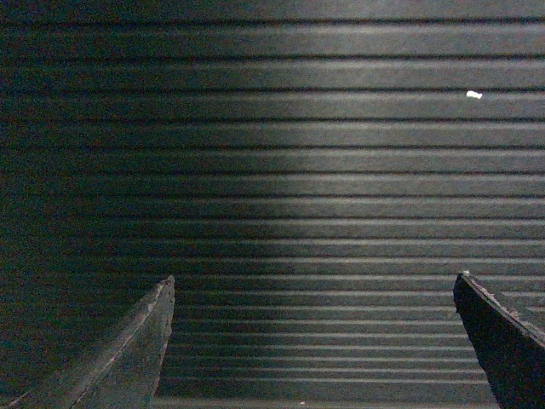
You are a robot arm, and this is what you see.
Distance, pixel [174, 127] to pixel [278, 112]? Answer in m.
0.082 meters

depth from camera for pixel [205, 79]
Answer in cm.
24.9 centimeters

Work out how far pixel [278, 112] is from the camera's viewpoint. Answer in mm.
262 millimeters

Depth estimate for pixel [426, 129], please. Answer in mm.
269 millimeters

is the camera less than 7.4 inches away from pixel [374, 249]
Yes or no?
no

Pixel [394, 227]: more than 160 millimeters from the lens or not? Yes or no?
yes

